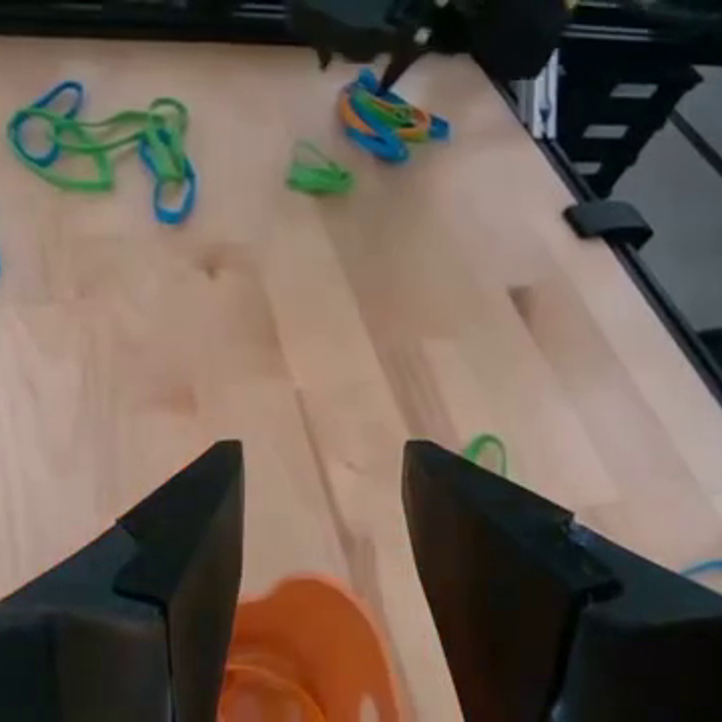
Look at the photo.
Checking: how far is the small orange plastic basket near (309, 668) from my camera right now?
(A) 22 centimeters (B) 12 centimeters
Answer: (A) 22 centimeters
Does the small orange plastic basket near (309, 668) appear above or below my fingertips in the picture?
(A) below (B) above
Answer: (A) below
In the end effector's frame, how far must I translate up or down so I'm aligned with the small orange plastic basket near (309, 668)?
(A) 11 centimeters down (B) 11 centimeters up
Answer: (A) 11 centimeters down
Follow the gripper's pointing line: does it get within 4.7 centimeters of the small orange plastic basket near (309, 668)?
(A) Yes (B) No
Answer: (B) No
